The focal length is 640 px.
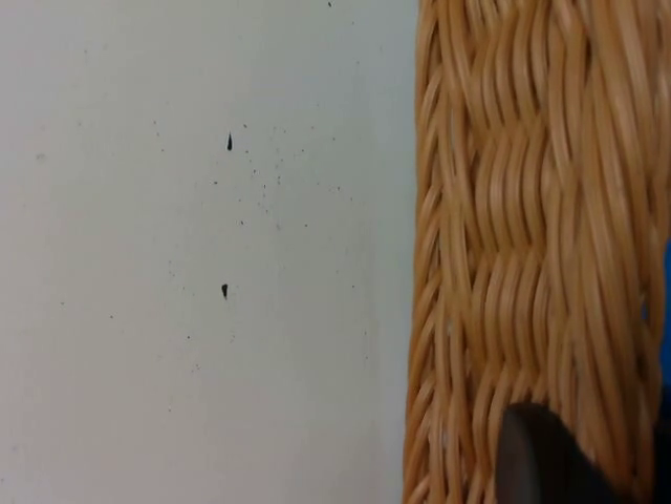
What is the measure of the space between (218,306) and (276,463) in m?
0.066

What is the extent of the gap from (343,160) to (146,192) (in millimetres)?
82

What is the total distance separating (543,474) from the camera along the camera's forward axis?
8.8 centimetres

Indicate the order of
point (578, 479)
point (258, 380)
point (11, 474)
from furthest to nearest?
1. point (258, 380)
2. point (11, 474)
3. point (578, 479)

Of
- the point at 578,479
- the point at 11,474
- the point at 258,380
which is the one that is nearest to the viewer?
the point at 578,479

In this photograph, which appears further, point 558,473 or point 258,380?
point 258,380

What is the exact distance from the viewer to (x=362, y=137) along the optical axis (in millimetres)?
272

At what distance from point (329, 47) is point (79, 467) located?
0.603 feet

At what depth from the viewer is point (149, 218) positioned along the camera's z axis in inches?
8.95

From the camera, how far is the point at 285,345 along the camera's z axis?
9.98 inches

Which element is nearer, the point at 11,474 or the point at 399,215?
the point at 11,474

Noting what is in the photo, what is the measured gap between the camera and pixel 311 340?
257 mm

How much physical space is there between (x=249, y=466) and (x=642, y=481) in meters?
0.164

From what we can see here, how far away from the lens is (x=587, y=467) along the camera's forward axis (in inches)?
3.56

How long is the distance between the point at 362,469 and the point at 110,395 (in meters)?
0.106

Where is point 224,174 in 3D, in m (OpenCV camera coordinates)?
(-0.043, -0.034, 0.244)

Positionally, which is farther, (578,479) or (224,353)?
(224,353)

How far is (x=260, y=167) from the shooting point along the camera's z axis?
0.252m

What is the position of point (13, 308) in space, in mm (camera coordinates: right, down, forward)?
(-102, 14, 203)

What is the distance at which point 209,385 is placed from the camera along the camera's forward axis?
23.7 cm

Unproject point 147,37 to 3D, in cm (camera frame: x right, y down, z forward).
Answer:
(-6.8, -8.0, 23.0)

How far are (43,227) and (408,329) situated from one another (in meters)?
0.148

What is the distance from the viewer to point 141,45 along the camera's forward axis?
22.9cm
